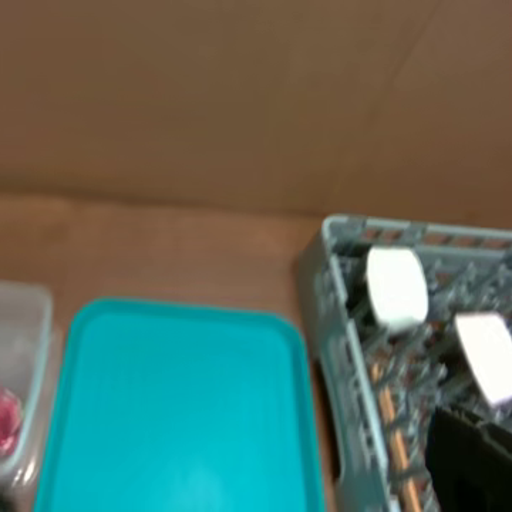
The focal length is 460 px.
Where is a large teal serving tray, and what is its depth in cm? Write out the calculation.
Pixel: (184, 425)
Opposite edges: (56, 406), (310, 406)
Apparent size = 310 - 56 = 254 px
Real size ~ 30.0 cm
Depth = focal length * real size / apparent size = 460 * 30.0 / 254 = 54.3 cm
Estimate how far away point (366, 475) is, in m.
0.473
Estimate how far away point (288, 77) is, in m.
0.552
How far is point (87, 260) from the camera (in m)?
0.643
